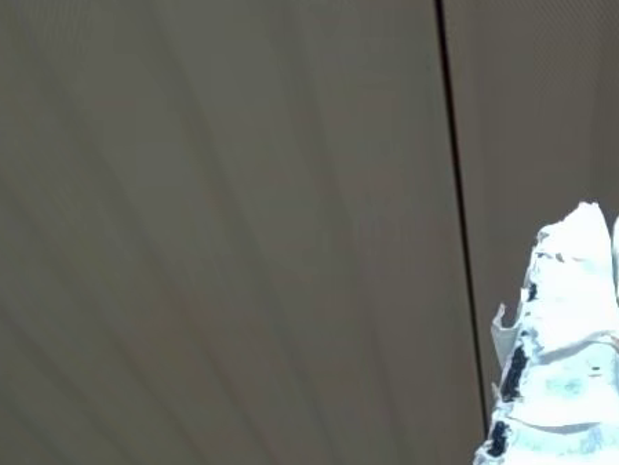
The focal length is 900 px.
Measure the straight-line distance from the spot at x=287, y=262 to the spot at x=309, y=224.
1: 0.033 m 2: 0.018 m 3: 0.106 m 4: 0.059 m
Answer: 1: 0.033 m
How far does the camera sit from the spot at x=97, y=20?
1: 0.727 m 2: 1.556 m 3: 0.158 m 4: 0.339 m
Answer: 4: 0.339 m
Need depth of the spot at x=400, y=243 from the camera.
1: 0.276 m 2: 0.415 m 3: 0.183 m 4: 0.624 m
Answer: 2: 0.415 m
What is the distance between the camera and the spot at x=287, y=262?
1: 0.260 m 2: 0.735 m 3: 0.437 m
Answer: 3: 0.437 m
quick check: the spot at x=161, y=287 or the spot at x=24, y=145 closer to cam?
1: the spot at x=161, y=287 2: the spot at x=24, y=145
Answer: 2: the spot at x=24, y=145
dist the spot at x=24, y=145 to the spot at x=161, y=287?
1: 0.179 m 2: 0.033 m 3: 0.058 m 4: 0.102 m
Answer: 4: 0.102 m
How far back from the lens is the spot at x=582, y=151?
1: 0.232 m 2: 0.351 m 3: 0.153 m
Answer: 2: 0.351 m
